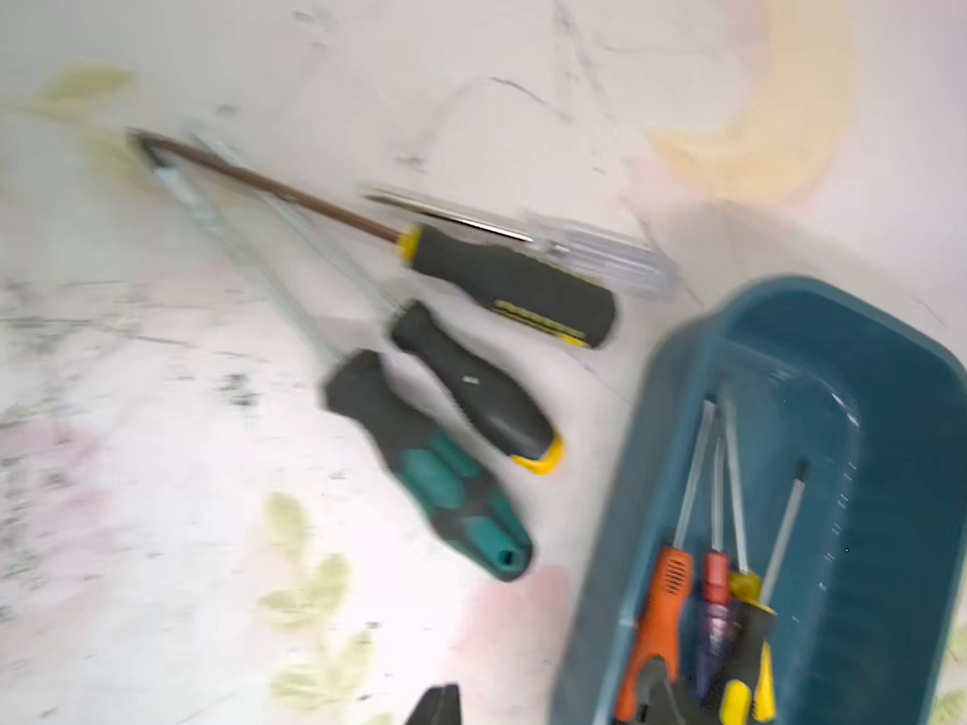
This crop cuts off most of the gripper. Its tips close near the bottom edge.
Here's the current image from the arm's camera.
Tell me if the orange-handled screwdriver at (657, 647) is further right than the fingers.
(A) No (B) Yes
(B) Yes
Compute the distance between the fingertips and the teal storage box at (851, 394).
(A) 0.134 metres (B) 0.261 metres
(B) 0.261 metres
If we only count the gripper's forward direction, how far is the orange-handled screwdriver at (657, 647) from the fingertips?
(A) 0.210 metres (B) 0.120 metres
(B) 0.120 metres
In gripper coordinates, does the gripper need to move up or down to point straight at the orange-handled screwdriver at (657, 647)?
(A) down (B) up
(A) down
